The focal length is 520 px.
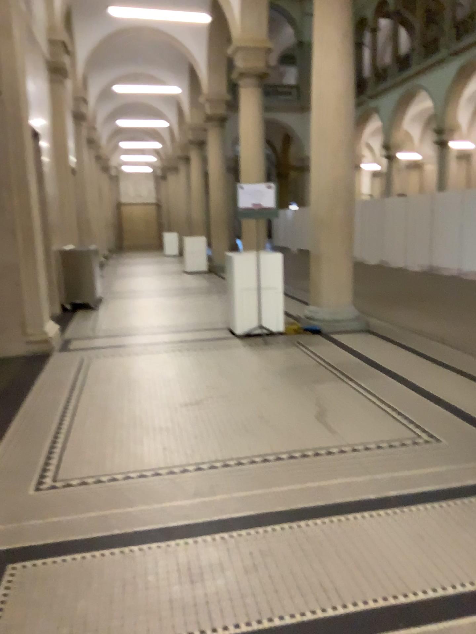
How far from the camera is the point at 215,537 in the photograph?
7.63 feet

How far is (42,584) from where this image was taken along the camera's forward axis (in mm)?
2055

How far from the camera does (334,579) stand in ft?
6.63

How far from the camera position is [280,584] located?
2.01 metres

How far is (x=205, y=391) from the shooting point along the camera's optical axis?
4.26 meters

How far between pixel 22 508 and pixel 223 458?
1.11 metres

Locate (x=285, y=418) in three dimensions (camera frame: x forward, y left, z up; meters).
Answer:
(3.64, -0.32, -0.72)

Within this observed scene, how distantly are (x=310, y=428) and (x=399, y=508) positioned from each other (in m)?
1.02

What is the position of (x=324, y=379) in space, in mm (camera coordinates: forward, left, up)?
(4484, -739, -550)

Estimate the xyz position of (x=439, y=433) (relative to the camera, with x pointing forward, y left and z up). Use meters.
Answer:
(3.33, -1.28, -0.76)

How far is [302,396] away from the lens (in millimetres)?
4082

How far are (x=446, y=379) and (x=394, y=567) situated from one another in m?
2.58

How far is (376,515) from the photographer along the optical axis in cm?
245

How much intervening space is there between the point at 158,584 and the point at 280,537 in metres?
0.57

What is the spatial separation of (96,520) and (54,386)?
224 centimetres

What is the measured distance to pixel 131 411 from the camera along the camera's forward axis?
3.88 metres

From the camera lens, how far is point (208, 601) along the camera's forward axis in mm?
1938
